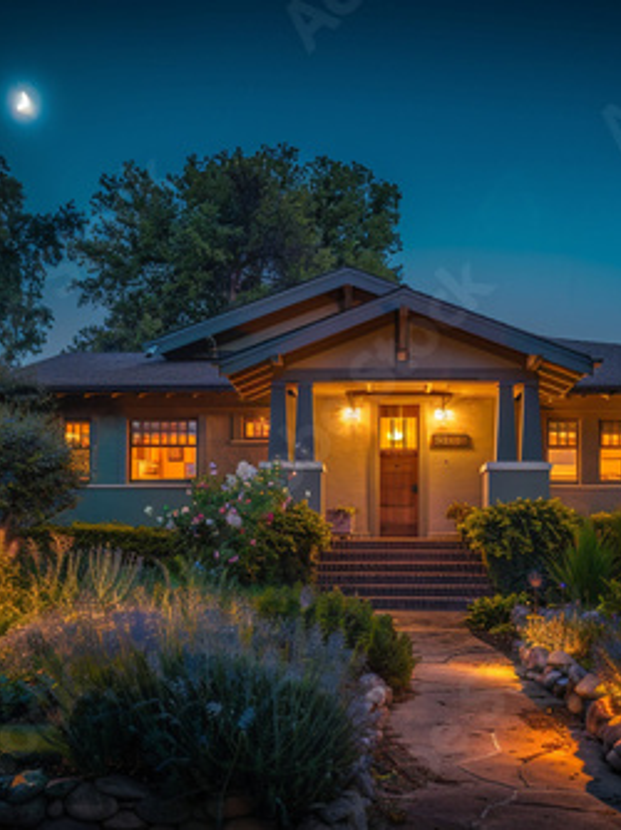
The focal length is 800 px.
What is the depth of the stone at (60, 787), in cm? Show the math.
Edge pixels: (47, 784), (80, 783)
Physical span ≈ 16.3 cm
Span in pixels = √((80 − 47)² + (784 − 783)²) = 33 px
Depth = focal length × physical span ÷ span in pixels = 800 × 16.3 ÷ 33 = 395.2 cm
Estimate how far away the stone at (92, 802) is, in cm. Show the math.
Edge pixels: (65, 804), (117, 804)
Physical span ≈ 24.6 cm
Span in pixels = 117 − 65 = 52 px
Depth = focal length × physical span ÷ span in pixels = 800 × 24.6 ÷ 52 = 378.5 cm
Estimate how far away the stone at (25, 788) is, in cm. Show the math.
Edge pixels: (7, 798), (48, 779)
Physical span ≈ 21.6 cm
Span in pixels = √((48 − 7)² + (798 − 779)²) = 45 px
Depth = focal length × physical span ÷ span in pixels = 800 × 21.6 ÷ 45 = 384.0 cm
